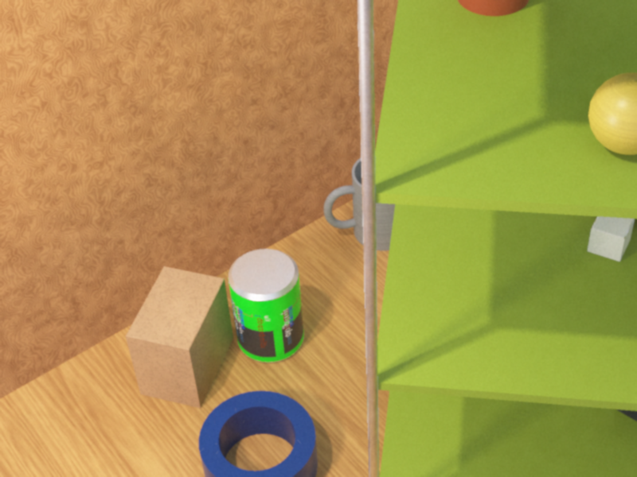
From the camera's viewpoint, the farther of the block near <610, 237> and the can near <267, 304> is the can.
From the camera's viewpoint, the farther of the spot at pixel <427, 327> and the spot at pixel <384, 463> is the spot at pixel <384, 463>.
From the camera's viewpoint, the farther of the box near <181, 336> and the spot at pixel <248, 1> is the spot at pixel <248, 1>.
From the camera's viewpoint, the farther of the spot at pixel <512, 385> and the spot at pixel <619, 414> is the spot at pixel <619, 414>.
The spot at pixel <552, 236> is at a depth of 41.2 in.
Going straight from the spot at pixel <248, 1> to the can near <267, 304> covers 15.7 in.
